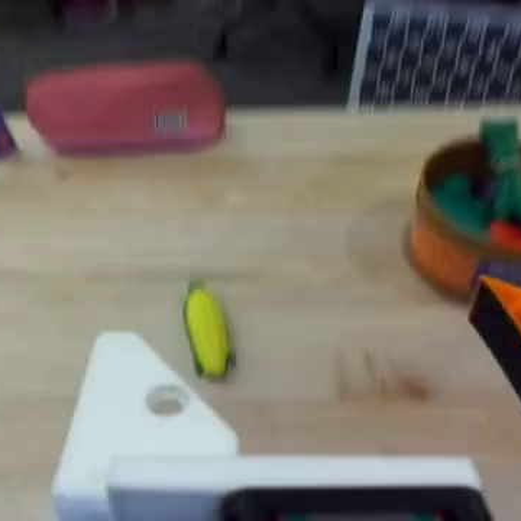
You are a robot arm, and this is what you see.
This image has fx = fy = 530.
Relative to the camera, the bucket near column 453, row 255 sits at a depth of 17 inches.
